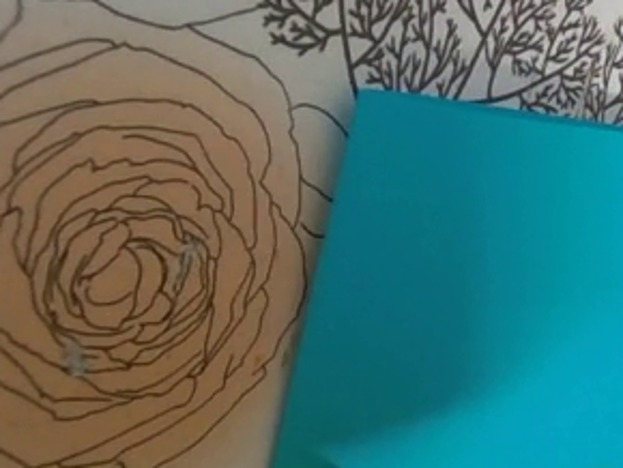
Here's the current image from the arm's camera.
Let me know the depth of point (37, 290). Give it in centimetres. 6.9 centimetres
